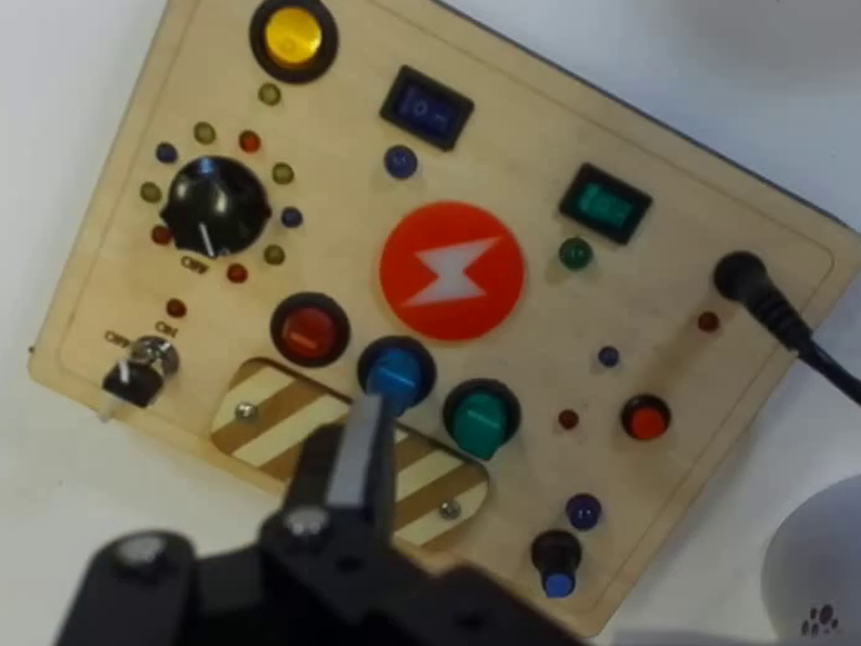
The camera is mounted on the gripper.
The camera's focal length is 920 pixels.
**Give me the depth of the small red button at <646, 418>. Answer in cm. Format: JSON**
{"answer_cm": 25.6}

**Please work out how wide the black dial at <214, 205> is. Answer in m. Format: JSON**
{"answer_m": 0.026}

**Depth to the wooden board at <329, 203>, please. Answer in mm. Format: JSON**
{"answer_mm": 246}

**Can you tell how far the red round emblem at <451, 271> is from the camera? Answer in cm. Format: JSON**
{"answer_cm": 24.9}

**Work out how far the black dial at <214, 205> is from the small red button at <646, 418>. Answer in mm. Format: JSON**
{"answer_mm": 130}

